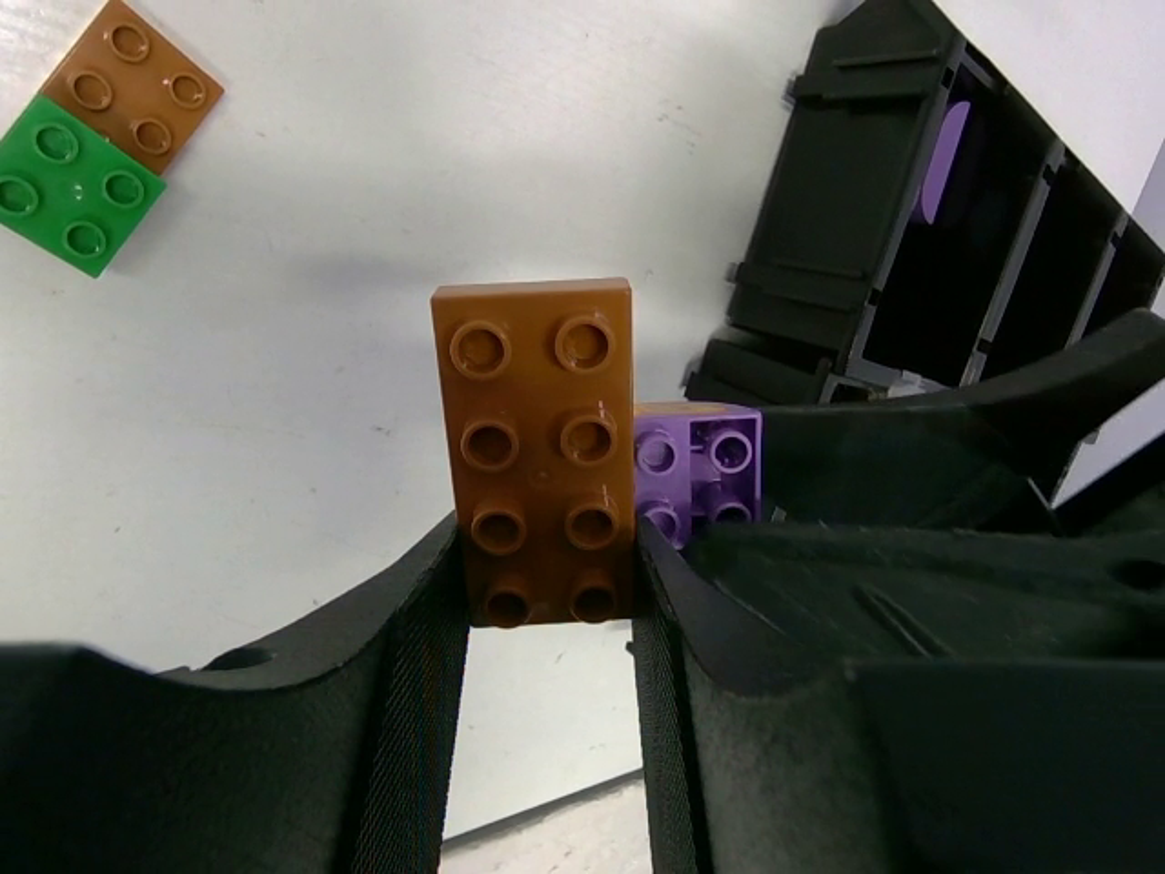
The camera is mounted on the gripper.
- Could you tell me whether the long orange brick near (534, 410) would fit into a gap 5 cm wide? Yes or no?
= yes
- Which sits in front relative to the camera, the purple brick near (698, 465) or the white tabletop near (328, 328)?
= purple brick
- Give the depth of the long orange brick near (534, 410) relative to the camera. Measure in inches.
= 4.9
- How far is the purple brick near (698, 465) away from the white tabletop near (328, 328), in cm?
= 15.4
